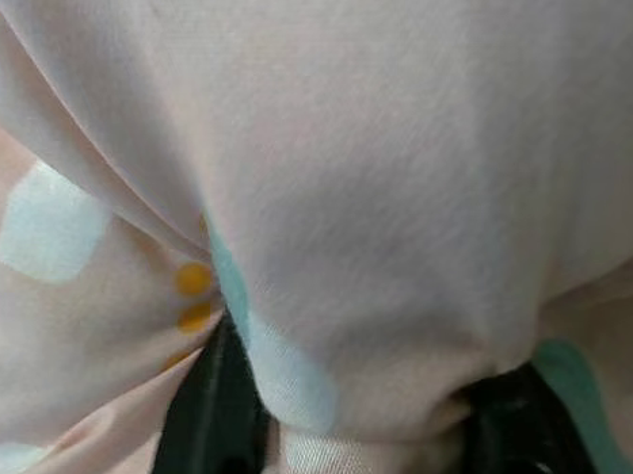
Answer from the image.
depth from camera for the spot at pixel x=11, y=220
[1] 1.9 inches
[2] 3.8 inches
[2] 3.8 inches
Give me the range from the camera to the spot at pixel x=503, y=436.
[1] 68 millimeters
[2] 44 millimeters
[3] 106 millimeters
[1] 68 millimeters
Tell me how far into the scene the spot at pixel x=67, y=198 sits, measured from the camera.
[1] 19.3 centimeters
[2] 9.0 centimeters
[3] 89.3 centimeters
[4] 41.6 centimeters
[2] 9.0 centimeters
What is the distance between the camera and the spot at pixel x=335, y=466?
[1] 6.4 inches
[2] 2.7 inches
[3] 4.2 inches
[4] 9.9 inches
[2] 2.7 inches
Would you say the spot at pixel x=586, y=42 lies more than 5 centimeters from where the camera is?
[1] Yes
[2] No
[1] Yes
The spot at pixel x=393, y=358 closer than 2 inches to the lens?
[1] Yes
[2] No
[2] No
